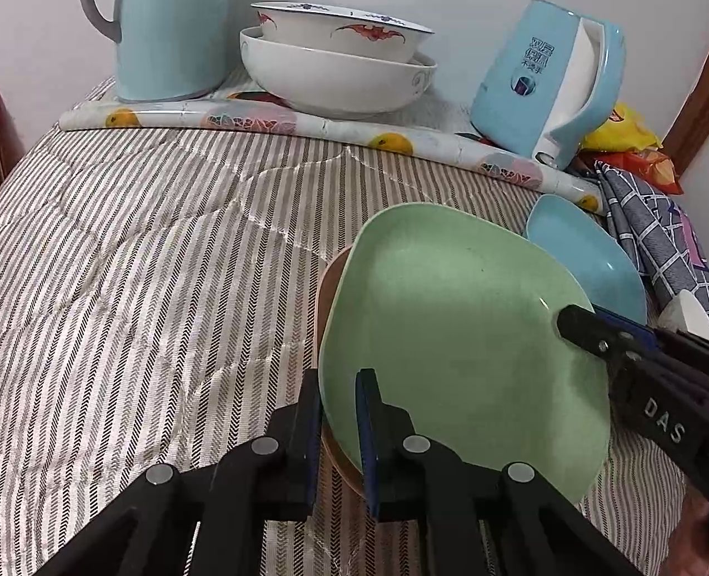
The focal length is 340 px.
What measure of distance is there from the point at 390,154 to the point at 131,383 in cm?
26.6

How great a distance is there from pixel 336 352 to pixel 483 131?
351mm

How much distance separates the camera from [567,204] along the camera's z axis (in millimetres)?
278

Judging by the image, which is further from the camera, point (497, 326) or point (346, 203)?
point (346, 203)

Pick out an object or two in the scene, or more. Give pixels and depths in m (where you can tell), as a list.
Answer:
- light blue jug [171, 13]
- striped quilted cloth [132, 285]: 0.166 m
- pale green plate [460, 340]: 0.166 m
- pinkish-brown dish [329, 290]
- blue plate [588, 257]: 0.273 m
- light blue kettle [549, 85]: 0.271 m

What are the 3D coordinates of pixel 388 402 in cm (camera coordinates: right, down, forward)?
(1.5, 5.0, 14.3)

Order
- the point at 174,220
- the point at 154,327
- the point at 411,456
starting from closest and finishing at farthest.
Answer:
the point at 411,456, the point at 154,327, the point at 174,220

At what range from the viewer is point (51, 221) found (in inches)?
6.84

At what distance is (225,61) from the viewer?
306 mm

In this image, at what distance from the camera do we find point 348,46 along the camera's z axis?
8.81 inches

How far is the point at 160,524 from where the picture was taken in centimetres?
4.8

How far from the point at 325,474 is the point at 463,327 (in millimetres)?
99

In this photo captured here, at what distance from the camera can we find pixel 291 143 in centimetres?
26.9

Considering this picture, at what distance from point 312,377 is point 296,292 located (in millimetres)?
86

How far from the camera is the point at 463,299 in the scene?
0.17 metres

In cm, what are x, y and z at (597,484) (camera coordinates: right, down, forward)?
(16.1, 12.7, 15.4)

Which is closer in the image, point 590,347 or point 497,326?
point 590,347

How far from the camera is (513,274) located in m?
0.18
